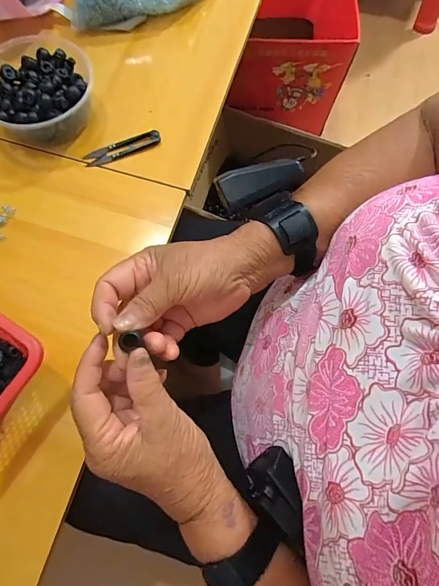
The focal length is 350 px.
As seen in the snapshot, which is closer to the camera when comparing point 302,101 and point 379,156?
point 379,156

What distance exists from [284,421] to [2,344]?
0.919 ft

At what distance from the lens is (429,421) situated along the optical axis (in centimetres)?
16.6

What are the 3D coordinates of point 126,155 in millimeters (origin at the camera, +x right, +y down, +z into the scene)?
(-122, -181, 451)

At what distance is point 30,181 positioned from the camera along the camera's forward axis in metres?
0.434

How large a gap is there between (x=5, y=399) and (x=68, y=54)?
0.421 metres

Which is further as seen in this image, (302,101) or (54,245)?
(302,101)

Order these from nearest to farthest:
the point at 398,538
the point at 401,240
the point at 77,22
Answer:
the point at 398,538, the point at 401,240, the point at 77,22

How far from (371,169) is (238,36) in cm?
47.6

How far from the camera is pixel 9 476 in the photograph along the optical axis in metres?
0.338

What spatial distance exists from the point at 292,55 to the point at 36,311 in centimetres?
74.9

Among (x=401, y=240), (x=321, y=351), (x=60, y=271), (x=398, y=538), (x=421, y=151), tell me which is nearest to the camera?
(x=398, y=538)

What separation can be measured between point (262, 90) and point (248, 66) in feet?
0.239

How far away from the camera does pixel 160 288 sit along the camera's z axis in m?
0.254

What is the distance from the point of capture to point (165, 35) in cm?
52.0

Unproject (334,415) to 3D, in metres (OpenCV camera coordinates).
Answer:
(0.066, 0.071, 0.205)

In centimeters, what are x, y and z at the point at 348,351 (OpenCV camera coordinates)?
(7.7, 3.5, 21.1)

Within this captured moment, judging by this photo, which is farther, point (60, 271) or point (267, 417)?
point (60, 271)

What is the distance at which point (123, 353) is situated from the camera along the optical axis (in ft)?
0.824

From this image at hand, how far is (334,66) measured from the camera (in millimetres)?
779

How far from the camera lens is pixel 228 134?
2.803 ft

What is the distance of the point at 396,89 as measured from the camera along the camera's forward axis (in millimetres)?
1254

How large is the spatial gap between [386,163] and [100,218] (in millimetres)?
315
